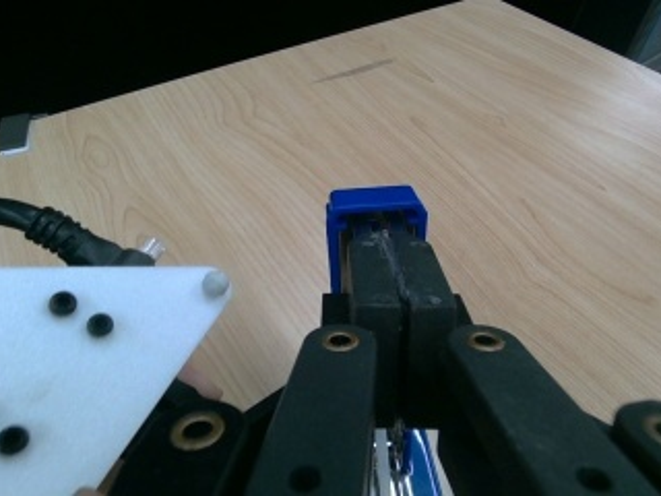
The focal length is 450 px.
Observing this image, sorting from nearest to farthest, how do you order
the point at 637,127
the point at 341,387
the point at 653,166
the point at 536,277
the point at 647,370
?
the point at 341,387, the point at 647,370, the point at 536,277, the point at 653,166, the point at 637,127

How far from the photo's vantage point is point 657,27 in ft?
4.33

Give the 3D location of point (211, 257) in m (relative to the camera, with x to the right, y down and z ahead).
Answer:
(-0.070, 0.006, 0.270)

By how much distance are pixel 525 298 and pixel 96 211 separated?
0.889 feet

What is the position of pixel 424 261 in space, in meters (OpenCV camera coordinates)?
(0.019, 0.003, 0.090)

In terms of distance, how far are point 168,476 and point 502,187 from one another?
0.30m

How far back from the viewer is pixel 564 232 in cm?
27.7

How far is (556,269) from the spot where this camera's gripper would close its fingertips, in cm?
18.9

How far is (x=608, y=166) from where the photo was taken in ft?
1.04

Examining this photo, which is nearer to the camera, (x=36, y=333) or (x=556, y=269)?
(x=36, y=333)

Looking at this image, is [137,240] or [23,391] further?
[137,240]

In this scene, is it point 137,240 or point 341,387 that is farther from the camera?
point 137,240

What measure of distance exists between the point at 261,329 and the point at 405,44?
1.129 ft

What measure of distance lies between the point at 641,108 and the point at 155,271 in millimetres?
425

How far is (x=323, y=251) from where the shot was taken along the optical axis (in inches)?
10.69

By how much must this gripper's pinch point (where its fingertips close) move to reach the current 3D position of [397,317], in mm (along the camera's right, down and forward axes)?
(-2, 6, -34)

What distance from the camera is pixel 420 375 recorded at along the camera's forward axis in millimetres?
78

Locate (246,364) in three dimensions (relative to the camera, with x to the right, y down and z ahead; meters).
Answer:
(-0.041, 0.058, 0.224)

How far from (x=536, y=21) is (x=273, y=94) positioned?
31.0cm

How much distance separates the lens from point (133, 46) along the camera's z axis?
547 millimetres

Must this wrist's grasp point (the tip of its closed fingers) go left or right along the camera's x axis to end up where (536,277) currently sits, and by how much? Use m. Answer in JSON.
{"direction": "right", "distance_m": 0.105}

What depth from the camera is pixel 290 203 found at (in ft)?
0.98

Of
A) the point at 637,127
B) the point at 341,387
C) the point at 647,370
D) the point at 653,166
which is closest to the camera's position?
the point at 341,387

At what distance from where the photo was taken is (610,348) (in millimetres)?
224

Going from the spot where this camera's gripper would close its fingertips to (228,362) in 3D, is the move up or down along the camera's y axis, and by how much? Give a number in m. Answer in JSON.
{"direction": "down", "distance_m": 0.050}

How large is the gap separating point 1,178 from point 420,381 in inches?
13.90

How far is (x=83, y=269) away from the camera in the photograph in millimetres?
82
